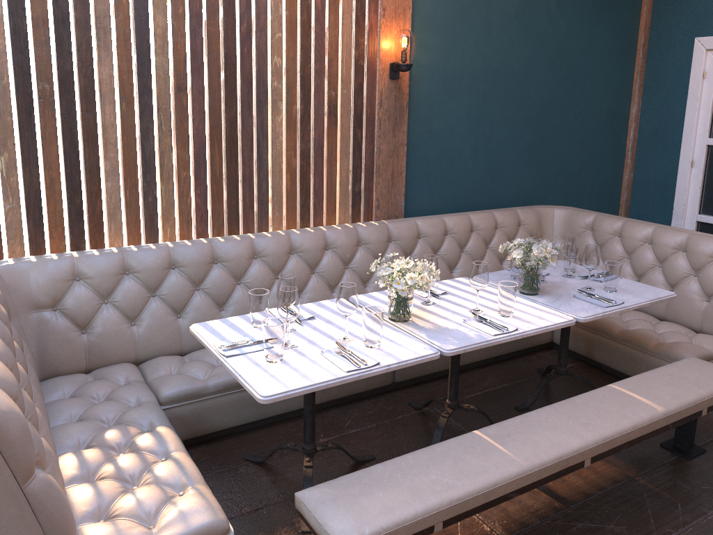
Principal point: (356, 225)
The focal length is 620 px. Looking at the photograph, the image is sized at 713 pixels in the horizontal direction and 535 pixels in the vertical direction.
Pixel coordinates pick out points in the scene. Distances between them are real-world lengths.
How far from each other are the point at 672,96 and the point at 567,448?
4009 millimetres

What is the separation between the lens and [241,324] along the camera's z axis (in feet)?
8.98

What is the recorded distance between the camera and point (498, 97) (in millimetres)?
4688

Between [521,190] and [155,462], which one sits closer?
[155,462]

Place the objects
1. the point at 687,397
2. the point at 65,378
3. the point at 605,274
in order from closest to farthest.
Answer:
the point at 687,397
the point at 65,378
the point at 605,274

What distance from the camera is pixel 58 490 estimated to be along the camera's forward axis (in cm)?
180

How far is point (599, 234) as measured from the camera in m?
4.50

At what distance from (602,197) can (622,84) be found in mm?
1003

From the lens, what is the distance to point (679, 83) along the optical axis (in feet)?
17.1

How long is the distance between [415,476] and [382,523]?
26 cm

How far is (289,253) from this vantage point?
146 inches

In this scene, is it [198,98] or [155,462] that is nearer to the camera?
[155,462]

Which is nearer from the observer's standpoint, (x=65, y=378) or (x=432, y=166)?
(x=65, y=378)

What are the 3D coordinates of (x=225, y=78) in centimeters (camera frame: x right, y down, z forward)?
(-75, -84, 352)

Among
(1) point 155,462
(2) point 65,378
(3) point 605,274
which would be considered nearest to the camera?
(1) point 155,462

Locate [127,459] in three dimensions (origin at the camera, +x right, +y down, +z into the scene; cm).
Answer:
(-86, 88, 231)

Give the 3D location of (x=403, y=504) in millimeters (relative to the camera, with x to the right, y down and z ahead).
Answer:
(151, 892, 1977)

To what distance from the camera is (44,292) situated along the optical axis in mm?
3002

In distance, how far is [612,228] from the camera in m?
4.44

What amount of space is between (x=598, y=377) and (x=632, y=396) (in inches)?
45.0

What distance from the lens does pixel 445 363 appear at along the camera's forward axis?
3.73 metres

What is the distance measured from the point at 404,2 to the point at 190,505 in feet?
10.6

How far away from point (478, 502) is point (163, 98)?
254 centimetres
